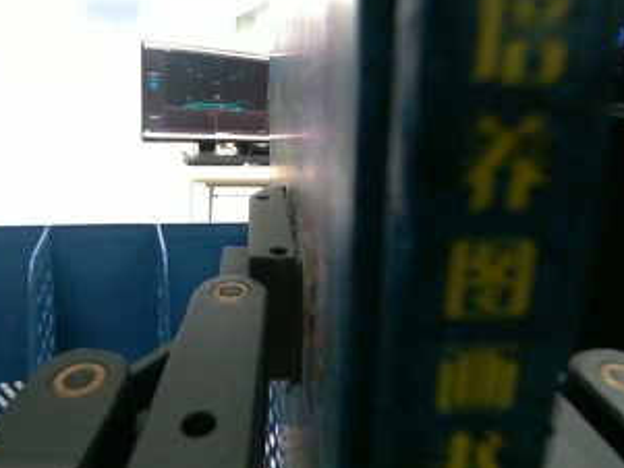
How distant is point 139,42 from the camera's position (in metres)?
1.52

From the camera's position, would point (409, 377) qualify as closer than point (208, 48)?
Yes

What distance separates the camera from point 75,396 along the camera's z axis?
5.8 centimetres

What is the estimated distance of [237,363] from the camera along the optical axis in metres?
0.07

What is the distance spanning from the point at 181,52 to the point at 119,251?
1.47 meters

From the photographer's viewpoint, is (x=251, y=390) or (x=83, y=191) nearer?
(x=251, y=390)

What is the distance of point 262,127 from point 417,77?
1.93 meters

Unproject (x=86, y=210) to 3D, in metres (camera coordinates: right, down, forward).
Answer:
(-0.816, -0.086, 1.562)

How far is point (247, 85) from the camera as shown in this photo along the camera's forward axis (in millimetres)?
1816

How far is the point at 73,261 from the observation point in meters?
0.34

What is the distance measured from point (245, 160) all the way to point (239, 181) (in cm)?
23.9

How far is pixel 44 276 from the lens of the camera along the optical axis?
0.31m

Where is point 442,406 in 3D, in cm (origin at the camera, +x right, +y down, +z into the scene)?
(1.4, 1.9, 5.1)

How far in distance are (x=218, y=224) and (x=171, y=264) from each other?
0.173 ft

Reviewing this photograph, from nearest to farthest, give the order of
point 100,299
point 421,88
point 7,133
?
point 421,88
point 100,299
point 7,133

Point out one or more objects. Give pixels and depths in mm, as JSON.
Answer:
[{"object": "lit monitor", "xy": [204, 94], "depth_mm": 1712}]

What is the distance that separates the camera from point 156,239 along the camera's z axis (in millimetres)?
364

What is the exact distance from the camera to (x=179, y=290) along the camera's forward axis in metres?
0.39
